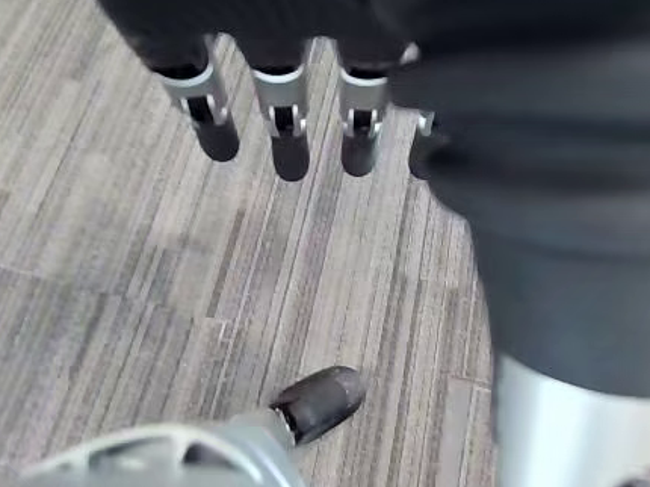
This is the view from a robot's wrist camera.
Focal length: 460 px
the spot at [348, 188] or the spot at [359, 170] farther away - the spot at [348, 188]
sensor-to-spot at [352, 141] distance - 169 millimetres
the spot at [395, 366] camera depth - 555 millimetres
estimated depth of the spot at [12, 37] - 589 millimetres
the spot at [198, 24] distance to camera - 78 millimetres
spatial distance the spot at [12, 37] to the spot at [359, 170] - 623 millimetres
